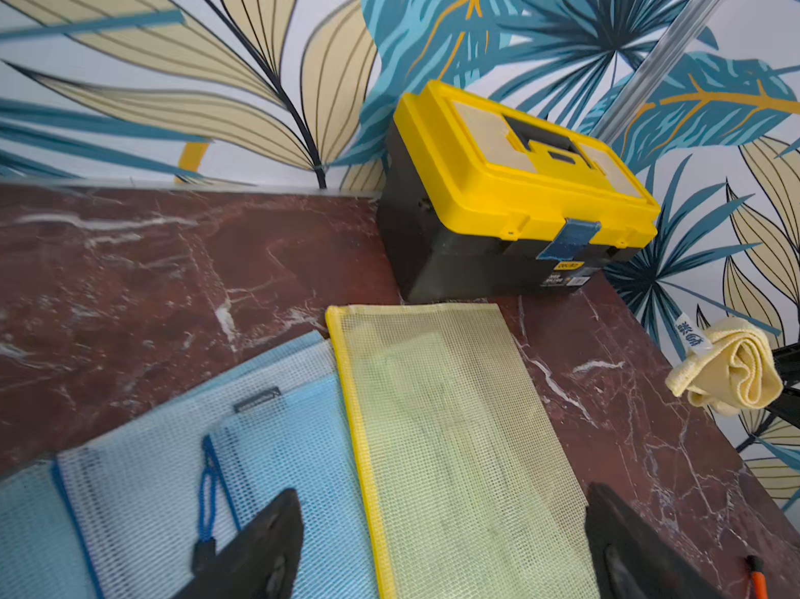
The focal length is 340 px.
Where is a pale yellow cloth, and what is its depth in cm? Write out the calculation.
Pixel: (729, 379)
Opposite edges: (709, 403), (765, 333)
Apparent size = sqrt((765 - 709)^2 + (403 - 333)^2) = 90 px
Real size: about 6.4 cm
Distance from the camera = focal length * real size / apparent size = 340 * 6.4 / 90 = 24.2 cm
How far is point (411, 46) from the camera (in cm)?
40.0
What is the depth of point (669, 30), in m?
0.582
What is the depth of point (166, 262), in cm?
31.4
